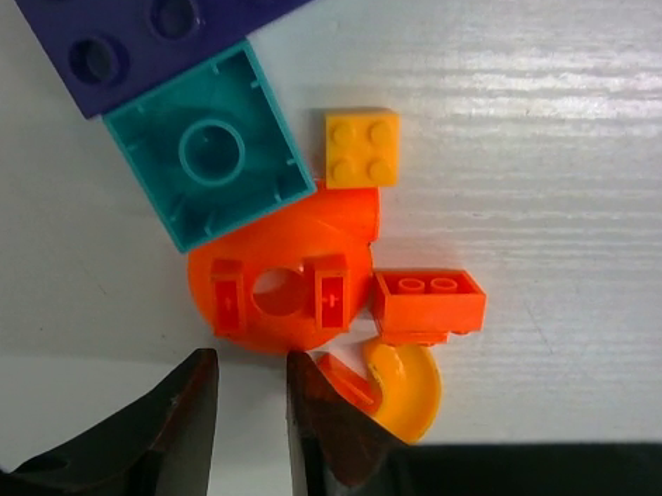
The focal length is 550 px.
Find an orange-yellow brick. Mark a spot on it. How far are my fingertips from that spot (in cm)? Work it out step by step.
Where the fingertips would meet: at (249, 361), depth ≈ 14.9 cm
Orange-yellow brick: at (361, 138), depth ≈ 12.1 cm
Forward = object depth − fingertip depth = 12.1 − 14.9 = -2.8 cm
Right of the fingertips ≈ 2.6 cm
Down from the fingertips ≈ -5.2 cm
Total distance = √(forward² + right² + down²) = √((-2.8)² + 2.6² + (-5.2)²) = 6.5 cm
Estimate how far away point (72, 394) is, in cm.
15.9
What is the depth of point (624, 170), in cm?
12.9
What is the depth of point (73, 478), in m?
0.066
